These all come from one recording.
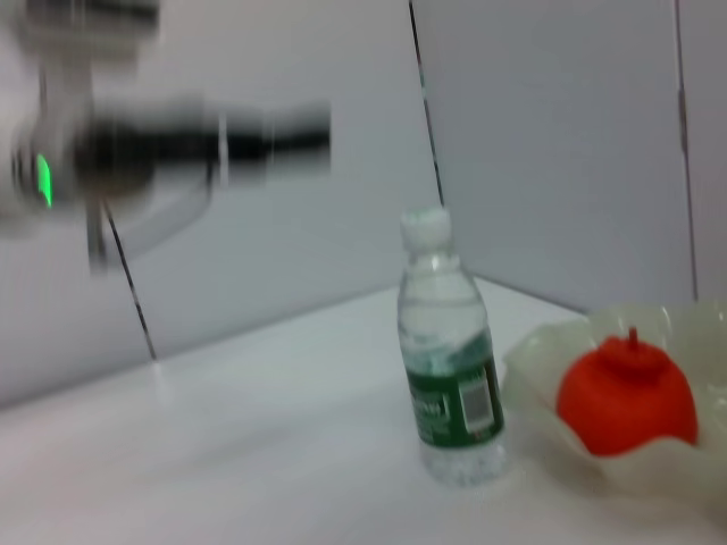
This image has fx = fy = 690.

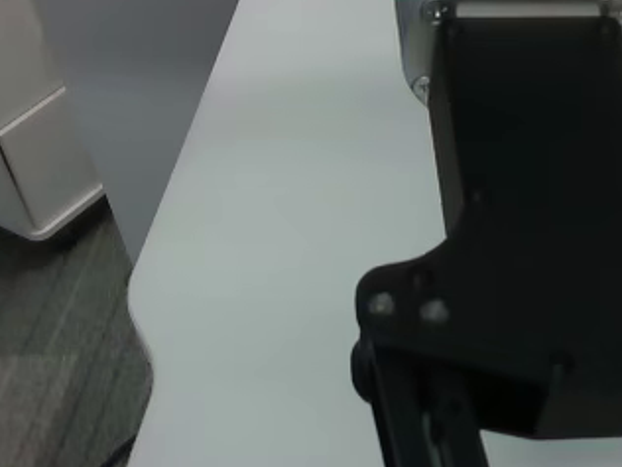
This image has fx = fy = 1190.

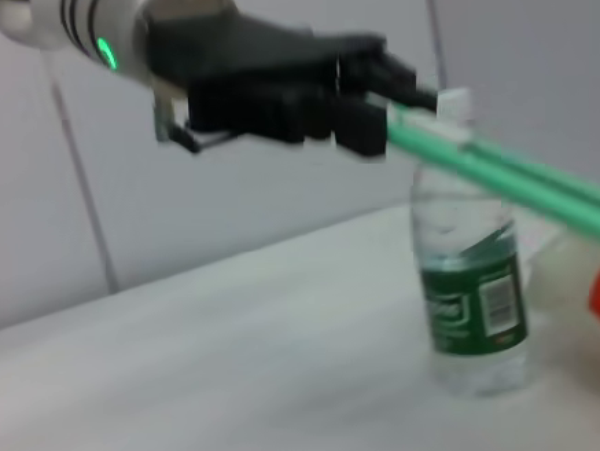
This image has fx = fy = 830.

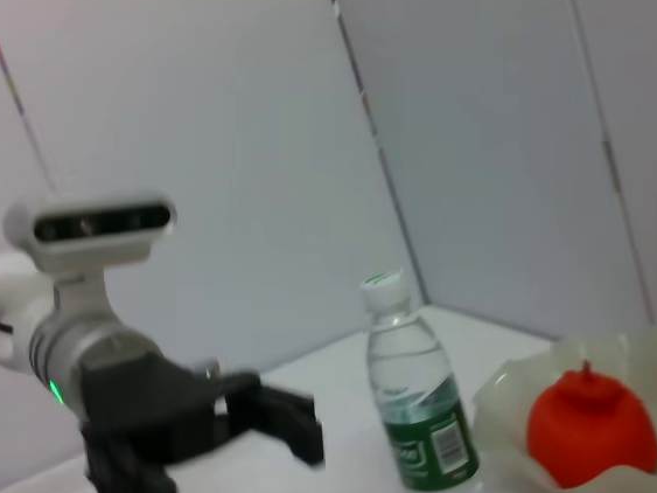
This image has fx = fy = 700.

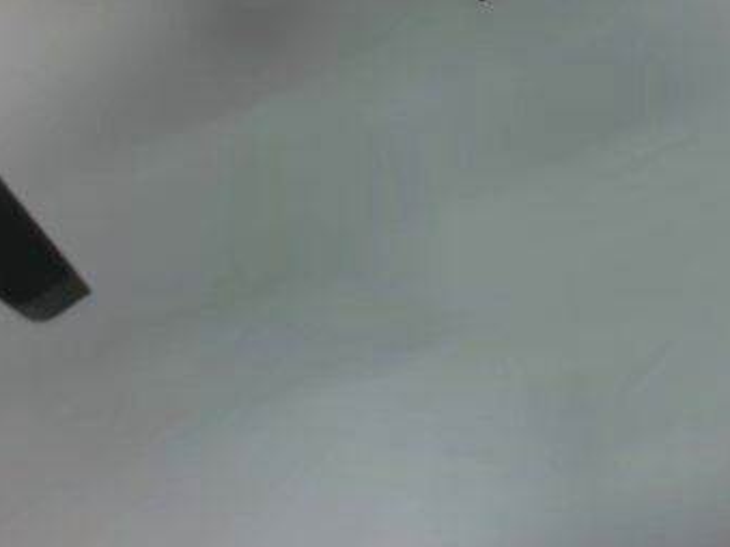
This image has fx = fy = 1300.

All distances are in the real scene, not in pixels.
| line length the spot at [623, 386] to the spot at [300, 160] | 0.075 metres |
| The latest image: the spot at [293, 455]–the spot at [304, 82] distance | 0.071 metres |
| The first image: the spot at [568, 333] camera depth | 0.527 metres |
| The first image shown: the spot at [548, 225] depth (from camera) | 0.699 metres |
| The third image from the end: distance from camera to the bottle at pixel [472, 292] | 0.461 metres |
